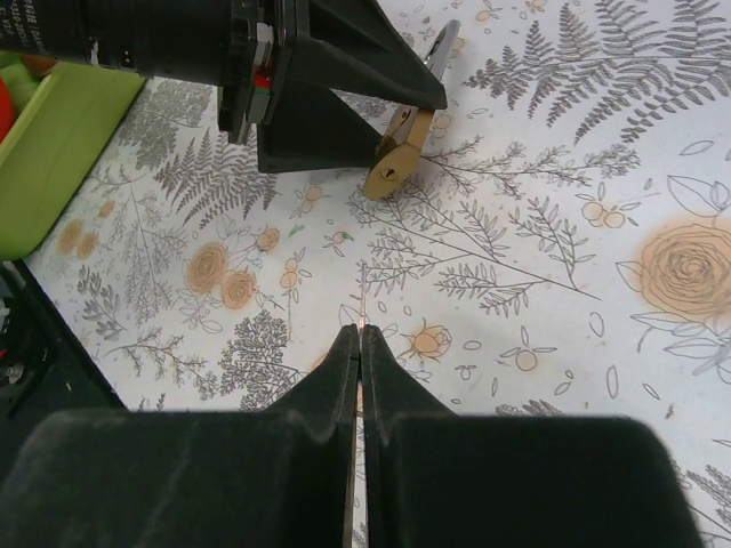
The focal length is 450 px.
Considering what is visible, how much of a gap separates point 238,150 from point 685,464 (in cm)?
33.9

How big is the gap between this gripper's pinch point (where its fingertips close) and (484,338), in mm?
86

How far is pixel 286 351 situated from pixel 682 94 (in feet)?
0.792

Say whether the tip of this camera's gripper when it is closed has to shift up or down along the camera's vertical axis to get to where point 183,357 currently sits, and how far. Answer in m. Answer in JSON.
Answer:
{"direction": "down", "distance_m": 0.035}

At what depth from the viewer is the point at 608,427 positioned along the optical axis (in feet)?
0.112

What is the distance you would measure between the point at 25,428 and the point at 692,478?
455mm

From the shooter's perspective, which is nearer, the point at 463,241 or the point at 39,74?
the point at 463,241

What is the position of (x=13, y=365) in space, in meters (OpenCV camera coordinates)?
(-0.316, 0.078, 0.398)

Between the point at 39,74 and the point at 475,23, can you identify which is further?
the point at 39,74

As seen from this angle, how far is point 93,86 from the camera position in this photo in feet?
1.393

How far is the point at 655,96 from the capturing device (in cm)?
21.3

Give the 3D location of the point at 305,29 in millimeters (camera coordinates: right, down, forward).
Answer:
(-23, -94, 168)

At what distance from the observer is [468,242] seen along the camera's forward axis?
234 millimetres

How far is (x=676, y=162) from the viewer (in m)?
0.199

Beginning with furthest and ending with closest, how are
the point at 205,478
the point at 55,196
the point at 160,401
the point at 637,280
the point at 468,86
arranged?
1. the point at 55,196
2. the point at 160,401
3. the point at 468,86
4. the point at 637,280
5. the point at 205,478

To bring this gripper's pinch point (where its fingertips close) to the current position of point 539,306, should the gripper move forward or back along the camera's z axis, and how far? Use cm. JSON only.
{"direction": "forward", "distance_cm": 5.7}

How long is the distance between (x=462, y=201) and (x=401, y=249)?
4.2 centimetres

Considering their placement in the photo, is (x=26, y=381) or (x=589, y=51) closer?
(x=589, y=51)

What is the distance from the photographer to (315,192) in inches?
11.78

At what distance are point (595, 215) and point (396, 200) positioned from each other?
107 millimetres

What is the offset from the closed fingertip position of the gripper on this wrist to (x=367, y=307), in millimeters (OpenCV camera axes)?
(2, -3, 101)

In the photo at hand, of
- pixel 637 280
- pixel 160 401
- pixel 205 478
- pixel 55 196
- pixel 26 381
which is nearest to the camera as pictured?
pixel 205 478

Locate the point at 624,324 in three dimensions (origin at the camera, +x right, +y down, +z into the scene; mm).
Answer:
(108, 19, 187)

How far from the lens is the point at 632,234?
0.197 metres

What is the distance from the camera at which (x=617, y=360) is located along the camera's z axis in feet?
0.603

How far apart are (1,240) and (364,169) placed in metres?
0.379

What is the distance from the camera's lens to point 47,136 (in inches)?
16.18
